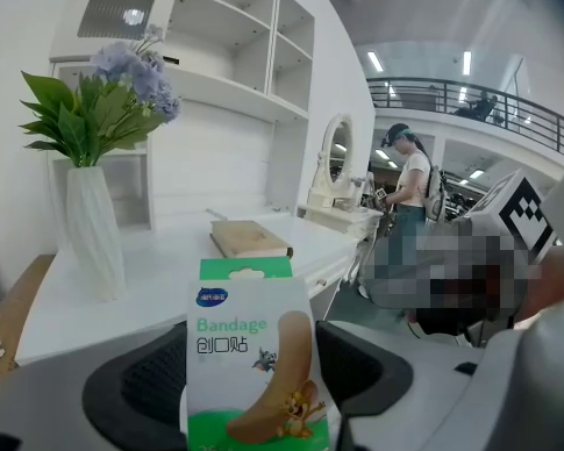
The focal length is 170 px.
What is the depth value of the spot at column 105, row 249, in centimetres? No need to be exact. The distance between the lens and the spot at column 105, row 249 is 17 centimetres.
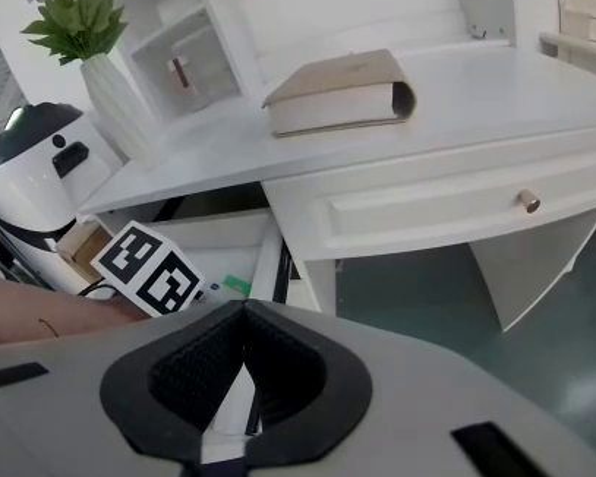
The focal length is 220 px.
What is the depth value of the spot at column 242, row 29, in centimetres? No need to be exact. The distance between the lens and the spot at column 242, row 29 is 43 centimetres.
